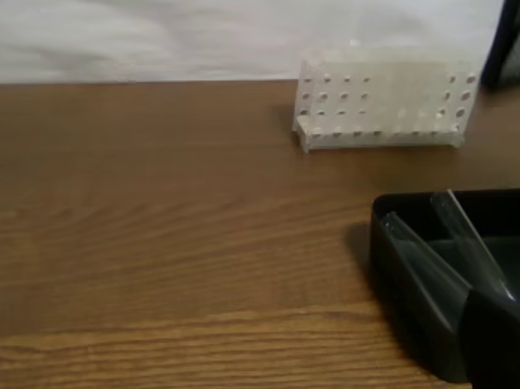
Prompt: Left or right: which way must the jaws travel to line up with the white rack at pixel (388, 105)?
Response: Measured against the claw, the white rack at pixel (388, 105) lies right.

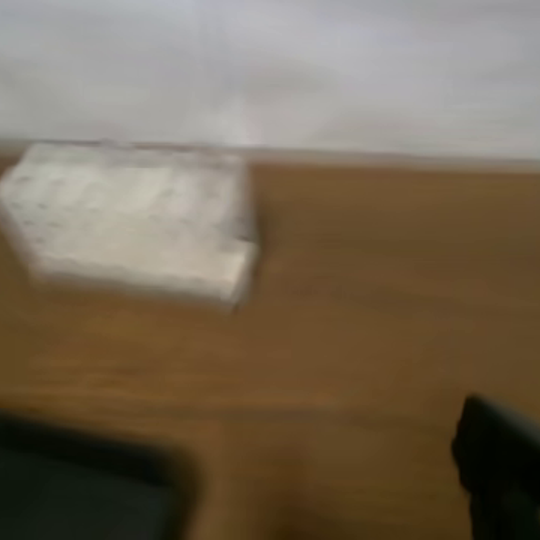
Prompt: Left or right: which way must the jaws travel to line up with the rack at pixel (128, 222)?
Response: Measured against the claw, the rack at pixel (128, 222) lies left.

